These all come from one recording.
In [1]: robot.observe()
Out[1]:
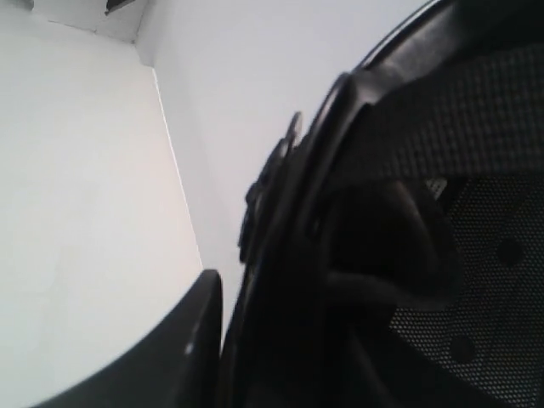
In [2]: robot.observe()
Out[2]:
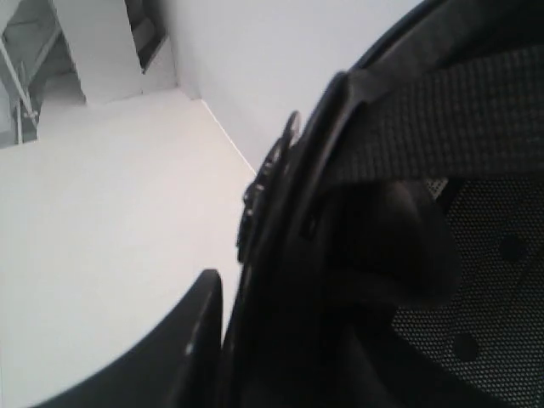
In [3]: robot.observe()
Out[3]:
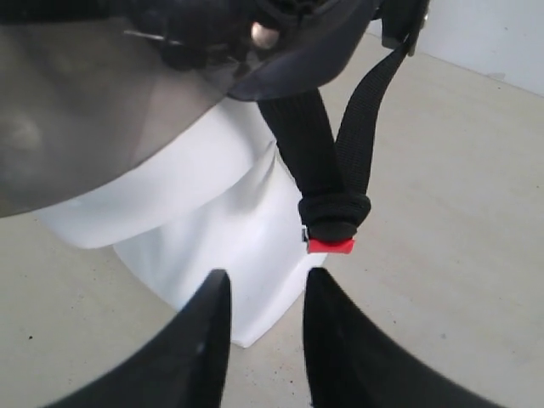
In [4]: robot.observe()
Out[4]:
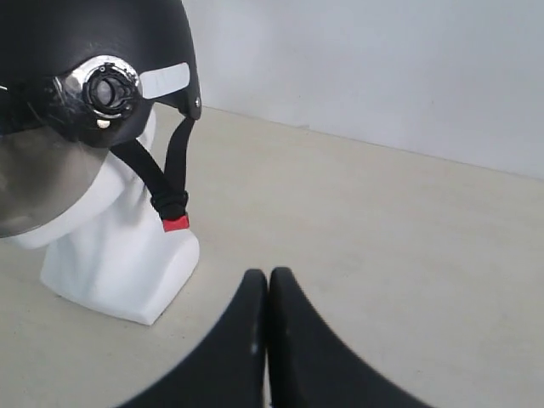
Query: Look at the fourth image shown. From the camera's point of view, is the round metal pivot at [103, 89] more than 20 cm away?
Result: yes
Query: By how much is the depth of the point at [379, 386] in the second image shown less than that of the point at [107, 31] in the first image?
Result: 192.5 cm
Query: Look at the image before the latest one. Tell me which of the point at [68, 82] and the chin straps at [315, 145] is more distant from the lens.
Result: the chin straps at [315, 145]
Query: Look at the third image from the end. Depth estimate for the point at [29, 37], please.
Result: 210.9 cm
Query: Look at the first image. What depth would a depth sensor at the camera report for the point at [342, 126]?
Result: 7.9 cm
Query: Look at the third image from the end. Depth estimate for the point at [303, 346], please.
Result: 8.4 cm
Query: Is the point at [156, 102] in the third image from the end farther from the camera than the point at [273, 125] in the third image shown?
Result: yes
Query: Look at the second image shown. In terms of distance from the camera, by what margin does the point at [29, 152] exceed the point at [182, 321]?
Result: 151.7 cm
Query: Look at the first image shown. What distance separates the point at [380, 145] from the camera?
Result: 7.3 cm
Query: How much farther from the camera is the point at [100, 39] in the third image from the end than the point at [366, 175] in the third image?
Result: 164.0 cm
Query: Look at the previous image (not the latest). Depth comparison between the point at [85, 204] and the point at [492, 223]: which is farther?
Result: the point at [492, 223]
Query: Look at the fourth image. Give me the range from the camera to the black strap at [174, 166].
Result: 37.4 cm
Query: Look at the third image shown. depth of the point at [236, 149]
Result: 18.4 cm
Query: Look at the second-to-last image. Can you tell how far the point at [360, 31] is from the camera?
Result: 11.8 cm
